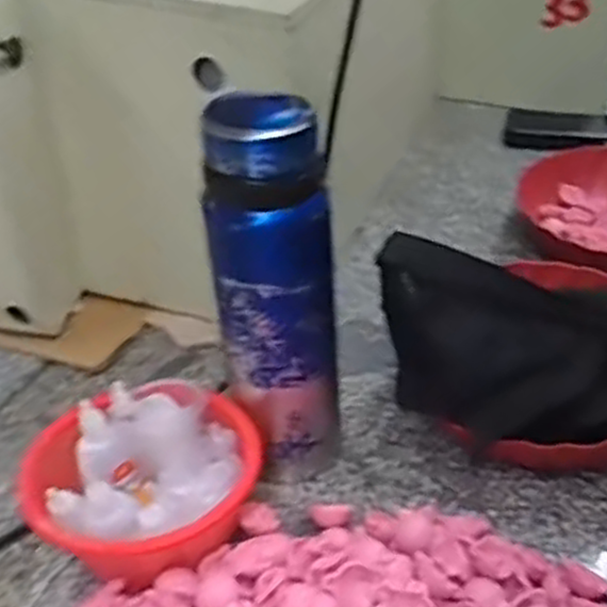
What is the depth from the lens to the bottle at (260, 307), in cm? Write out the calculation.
Edges: (255, 91), (281, 478)
Actual span across the view ≈ 26.1 cm
Span in the image = √((281 - 255)² + (478 - 91)²) = 388 px
Focal length ≈ 820 px
Distance = focal length × actual span / span in the image = 820 × 26.1 / 388 = 55.2 cm
